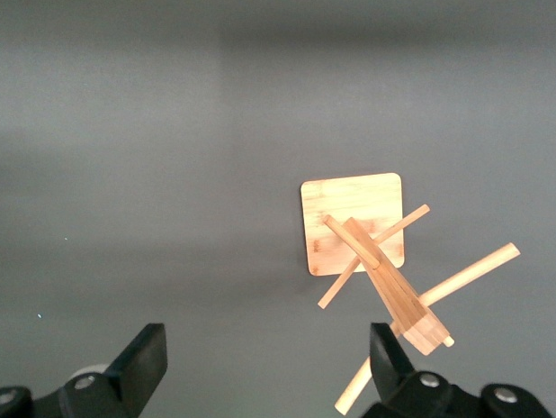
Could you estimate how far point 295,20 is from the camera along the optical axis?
527mm

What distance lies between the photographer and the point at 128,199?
58.4 centimetres

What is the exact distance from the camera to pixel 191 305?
24.19 inches

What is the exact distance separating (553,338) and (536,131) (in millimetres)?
367

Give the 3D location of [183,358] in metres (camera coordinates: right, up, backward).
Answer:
(-0.172, -0.274, -0.634)

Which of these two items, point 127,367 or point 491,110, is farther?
point 491,110

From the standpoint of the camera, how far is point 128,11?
53.3cm

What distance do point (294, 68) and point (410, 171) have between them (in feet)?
0.812

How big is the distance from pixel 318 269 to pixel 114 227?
1.162 ft

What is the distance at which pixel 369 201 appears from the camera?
0.560 meters

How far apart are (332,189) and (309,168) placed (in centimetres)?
5.2

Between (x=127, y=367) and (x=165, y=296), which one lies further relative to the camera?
(x=165, y=296)

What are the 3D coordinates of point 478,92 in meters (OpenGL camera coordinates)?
(0.313, 0.182, -0.536)

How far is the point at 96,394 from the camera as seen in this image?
0.101 meters

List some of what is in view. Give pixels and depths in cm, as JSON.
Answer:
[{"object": "wooden rack", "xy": [376, 266], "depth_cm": 35.1}]

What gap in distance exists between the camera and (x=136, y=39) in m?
0.540

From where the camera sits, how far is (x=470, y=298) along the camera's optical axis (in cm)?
59.8

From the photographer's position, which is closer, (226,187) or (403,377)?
(403,377)
